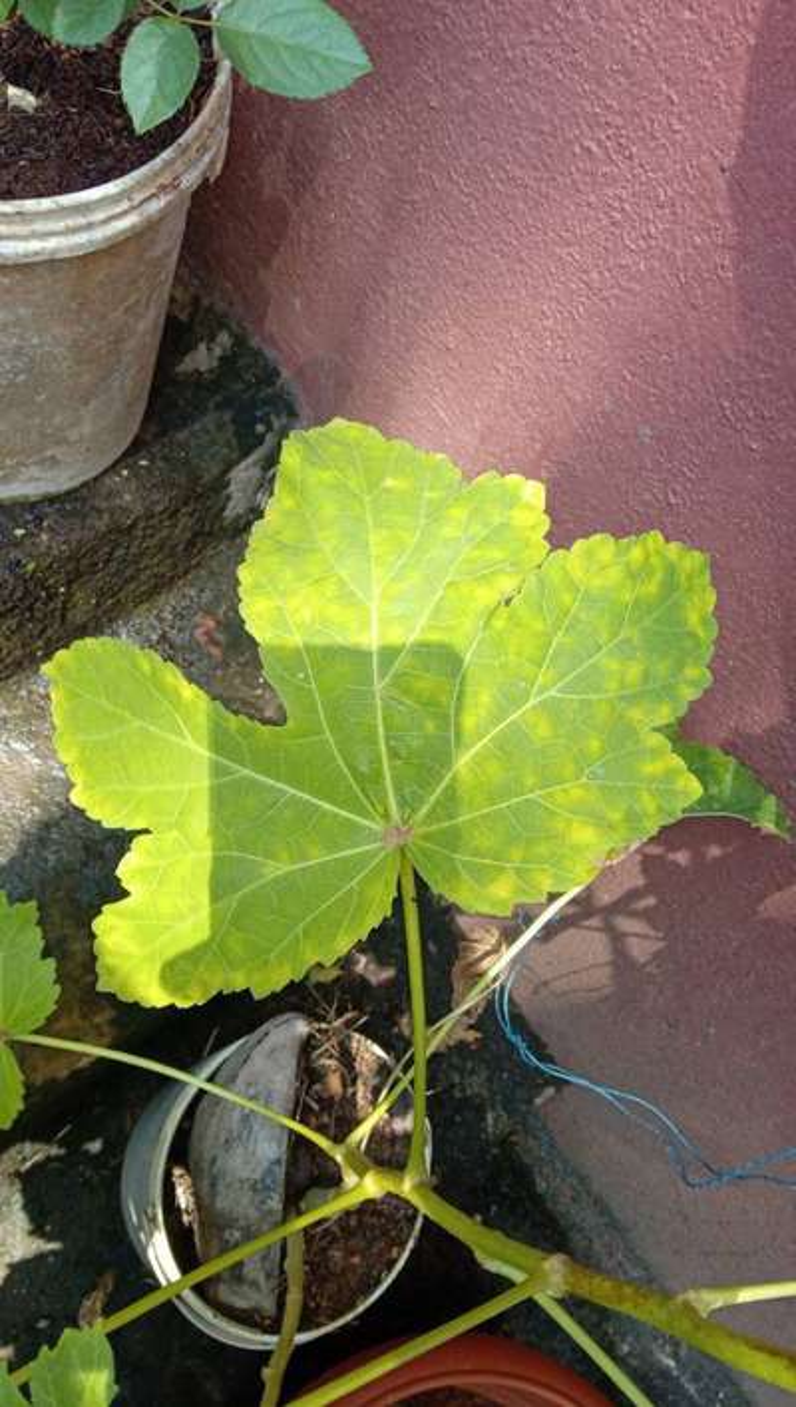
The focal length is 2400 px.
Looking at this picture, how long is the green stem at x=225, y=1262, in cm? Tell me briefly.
around 14.9 centimeters

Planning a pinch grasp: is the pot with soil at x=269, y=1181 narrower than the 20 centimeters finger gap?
Yep

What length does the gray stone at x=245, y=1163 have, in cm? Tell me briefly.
Probably 12.9 centimeters.

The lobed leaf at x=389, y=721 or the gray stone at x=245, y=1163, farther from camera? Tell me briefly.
Looks like the gray stone.

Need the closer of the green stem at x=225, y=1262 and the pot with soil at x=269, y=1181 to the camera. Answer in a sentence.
The green stem is in front.

